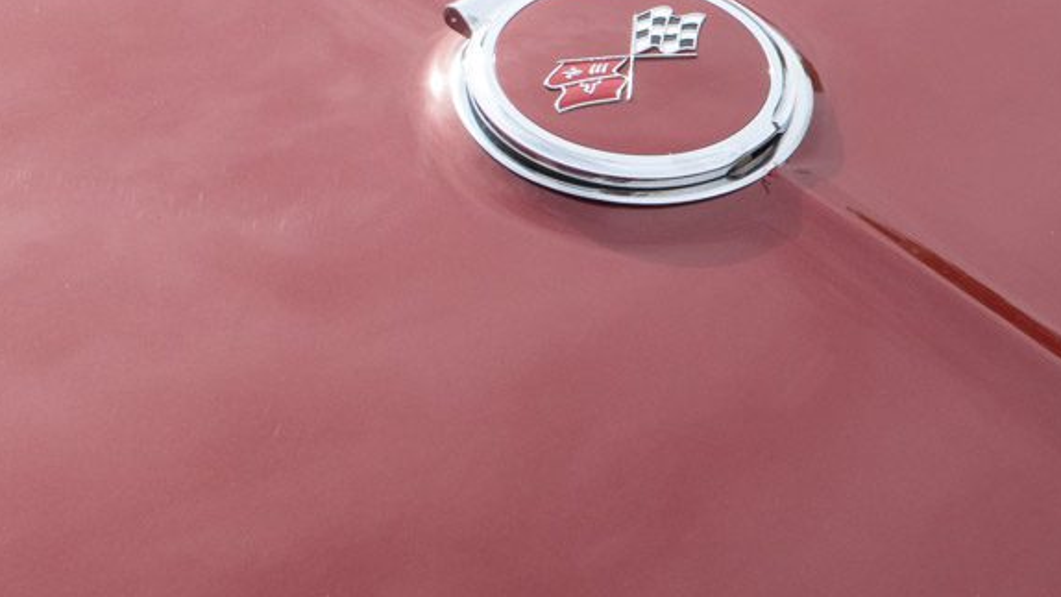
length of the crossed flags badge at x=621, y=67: 0.3 feet.
